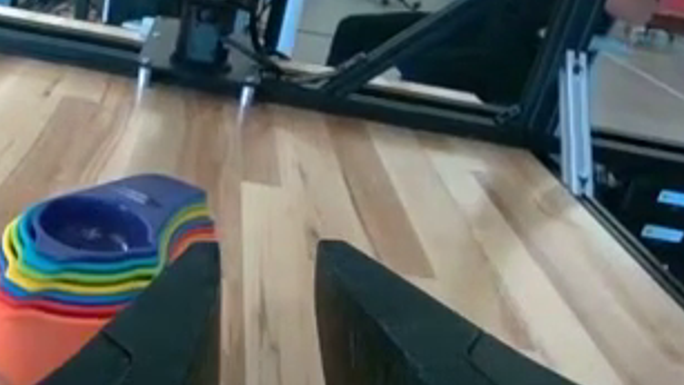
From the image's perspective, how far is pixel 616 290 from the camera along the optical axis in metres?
0.562

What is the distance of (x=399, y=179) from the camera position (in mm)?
655

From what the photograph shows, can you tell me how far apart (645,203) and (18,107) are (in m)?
0.680

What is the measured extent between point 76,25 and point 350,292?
77.3 centimetres

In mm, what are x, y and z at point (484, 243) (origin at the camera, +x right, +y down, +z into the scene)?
(105, 38, 579)

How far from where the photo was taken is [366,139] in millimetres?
726

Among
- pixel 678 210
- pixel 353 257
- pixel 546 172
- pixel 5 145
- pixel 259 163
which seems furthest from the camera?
pixel 678 210

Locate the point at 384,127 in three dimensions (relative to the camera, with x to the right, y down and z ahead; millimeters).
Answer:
(41, -68, 769)

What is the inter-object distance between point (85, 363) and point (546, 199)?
2.188ft

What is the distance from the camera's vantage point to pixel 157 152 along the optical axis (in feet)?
1.877

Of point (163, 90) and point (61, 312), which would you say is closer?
point (61, 312)

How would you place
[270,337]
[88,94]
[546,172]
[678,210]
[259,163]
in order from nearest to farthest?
[270,337], [259,163], [88,94], [546,172], [678,210]

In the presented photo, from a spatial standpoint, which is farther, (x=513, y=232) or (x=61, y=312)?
(x=513, y=232)

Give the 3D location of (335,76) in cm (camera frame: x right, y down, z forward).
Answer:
(-0.9, -12.5, 78.2)

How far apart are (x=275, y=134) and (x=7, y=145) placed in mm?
250

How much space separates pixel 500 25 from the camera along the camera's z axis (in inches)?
33.03

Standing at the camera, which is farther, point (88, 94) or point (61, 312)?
point (88, 94)

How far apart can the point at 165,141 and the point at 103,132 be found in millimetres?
53

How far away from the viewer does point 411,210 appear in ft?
1.967

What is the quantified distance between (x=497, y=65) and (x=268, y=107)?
0.934 feet

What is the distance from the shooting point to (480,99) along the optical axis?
87.3 centimetres

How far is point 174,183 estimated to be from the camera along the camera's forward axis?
1.196ft

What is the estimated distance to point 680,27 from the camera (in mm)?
4589
